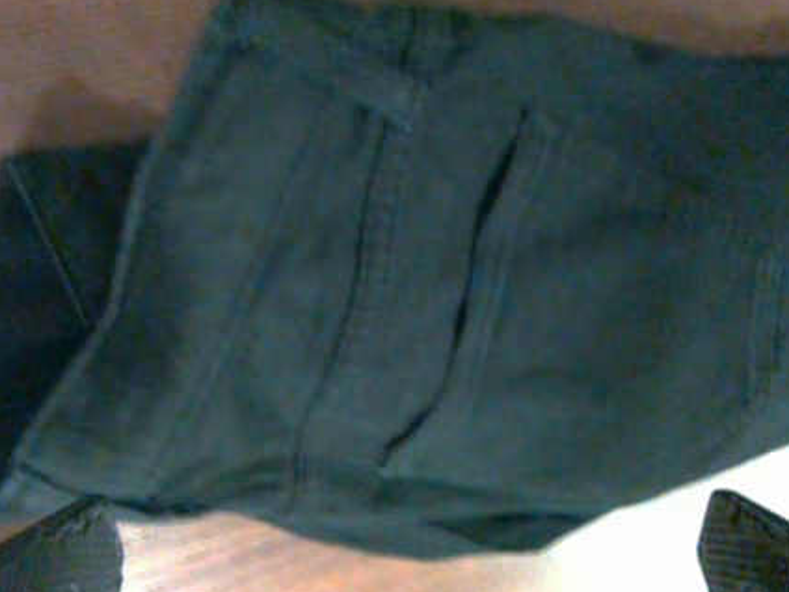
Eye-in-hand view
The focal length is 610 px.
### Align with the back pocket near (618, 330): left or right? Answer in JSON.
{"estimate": "right"}

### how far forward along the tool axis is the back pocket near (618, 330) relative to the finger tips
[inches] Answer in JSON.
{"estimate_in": 7.0}

